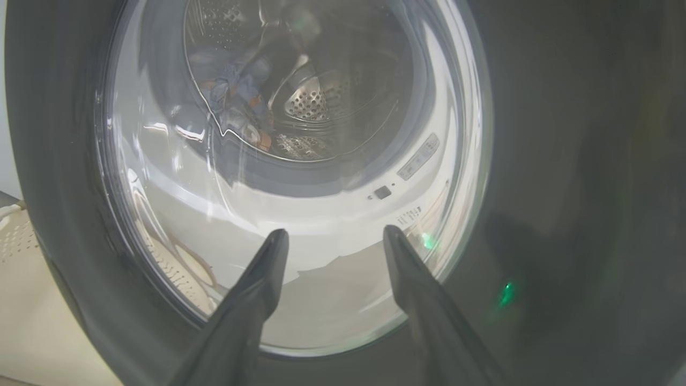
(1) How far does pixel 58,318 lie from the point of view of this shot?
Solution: Pixel 58,318 sits about 0.349 metres away.
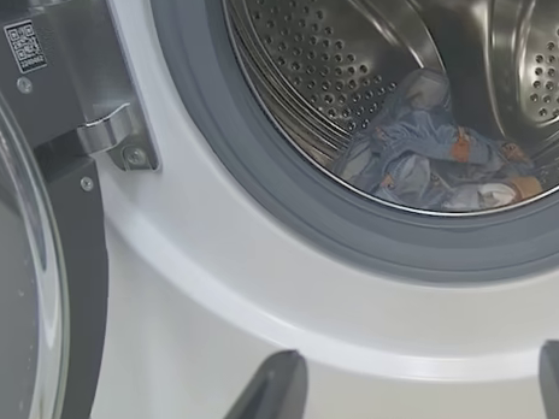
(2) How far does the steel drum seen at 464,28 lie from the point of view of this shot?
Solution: The steel drum seen at 464,28 sits about 0.607 metres away.
